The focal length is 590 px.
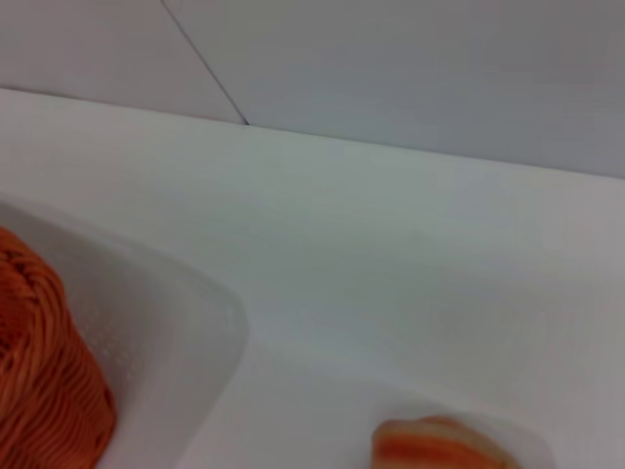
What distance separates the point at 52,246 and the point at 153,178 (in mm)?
71

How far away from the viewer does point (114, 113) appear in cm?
40.3

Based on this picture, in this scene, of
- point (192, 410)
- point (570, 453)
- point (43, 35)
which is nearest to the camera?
point (570, 453)

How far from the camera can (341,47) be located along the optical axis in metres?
0.259

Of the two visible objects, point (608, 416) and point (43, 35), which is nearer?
point (608, 416)

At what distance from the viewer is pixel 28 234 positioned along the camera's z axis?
1.199ft

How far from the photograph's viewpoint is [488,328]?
238 mm

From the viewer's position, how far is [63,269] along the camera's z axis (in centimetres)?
33.8

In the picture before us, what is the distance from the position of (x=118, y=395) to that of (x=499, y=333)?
17.6cm

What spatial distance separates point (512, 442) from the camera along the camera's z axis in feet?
0.703

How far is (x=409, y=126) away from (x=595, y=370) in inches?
5.32

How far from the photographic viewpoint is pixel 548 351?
227 millimetres

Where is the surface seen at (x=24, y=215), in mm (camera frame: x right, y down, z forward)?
(-185, -13, 376)

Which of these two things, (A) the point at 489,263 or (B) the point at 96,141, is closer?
(A) the point at 489,263

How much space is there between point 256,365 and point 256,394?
0.013 meters

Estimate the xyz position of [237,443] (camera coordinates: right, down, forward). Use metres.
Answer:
(-0.034, 0.087, 0.249)

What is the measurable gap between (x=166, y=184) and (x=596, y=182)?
0.744 ft

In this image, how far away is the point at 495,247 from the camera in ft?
0.838

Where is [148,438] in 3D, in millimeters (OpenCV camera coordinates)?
(-75, 90, 264)

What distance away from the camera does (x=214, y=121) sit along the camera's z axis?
362 millimetres

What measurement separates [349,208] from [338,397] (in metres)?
0.094

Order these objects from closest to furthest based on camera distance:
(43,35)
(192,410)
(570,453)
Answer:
(570,453) < (192,410) < (43,35)

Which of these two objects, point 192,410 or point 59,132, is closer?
point 192,410
